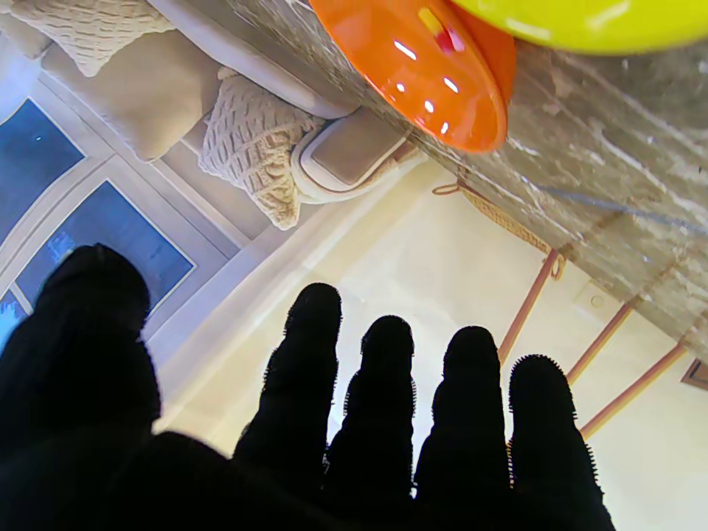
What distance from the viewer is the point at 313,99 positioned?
1.893 feet

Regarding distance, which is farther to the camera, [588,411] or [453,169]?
[453,169]

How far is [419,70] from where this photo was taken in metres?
0.253

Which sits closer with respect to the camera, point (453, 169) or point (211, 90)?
point (453, 169)

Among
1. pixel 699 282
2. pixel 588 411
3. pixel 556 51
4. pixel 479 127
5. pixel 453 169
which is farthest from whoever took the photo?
pixel 453 169

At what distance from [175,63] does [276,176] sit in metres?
0.304

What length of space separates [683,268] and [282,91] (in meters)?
0.526

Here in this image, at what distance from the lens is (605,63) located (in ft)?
0.616

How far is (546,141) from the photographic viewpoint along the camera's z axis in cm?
28.7

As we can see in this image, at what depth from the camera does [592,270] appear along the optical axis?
0.438 m

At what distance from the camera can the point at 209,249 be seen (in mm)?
538

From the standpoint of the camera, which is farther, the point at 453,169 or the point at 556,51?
the point at 453,169

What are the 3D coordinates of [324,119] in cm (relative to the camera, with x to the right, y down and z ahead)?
(-4.2, -20.9, 57.9)

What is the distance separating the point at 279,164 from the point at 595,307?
42.8 centimetres

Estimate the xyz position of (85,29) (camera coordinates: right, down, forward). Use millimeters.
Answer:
(-462, -406, 678)

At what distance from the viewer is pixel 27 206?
605mm

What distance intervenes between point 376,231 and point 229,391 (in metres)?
0.265

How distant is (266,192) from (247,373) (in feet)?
0.783

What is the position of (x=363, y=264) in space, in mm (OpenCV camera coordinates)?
(11, -1, 500)

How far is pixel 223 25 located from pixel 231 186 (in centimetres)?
29.5

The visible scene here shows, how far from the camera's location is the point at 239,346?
48.8 cm

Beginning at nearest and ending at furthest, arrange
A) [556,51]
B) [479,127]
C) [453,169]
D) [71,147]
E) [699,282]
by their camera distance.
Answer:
1. [556,51]
2. [479,127]
3. [699,282]
4. [453,169]
5. [71,147]

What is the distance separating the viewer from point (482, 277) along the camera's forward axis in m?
0.477
